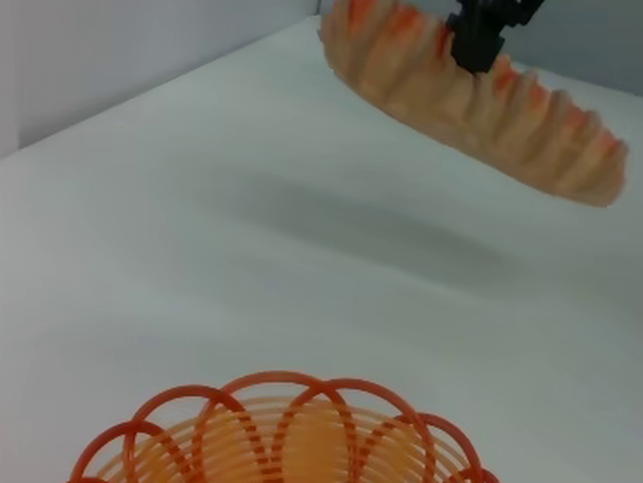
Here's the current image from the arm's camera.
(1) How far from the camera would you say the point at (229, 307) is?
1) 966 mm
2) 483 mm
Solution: 2)
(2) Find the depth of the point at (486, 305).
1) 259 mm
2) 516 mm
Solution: 2)
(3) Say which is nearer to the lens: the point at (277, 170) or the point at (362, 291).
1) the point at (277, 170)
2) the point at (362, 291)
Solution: 2)
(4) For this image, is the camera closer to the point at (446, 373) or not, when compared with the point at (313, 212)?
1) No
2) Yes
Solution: 2)
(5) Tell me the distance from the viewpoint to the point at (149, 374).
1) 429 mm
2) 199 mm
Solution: 1)
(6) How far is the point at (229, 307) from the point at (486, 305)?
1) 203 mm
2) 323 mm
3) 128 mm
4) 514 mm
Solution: 3)
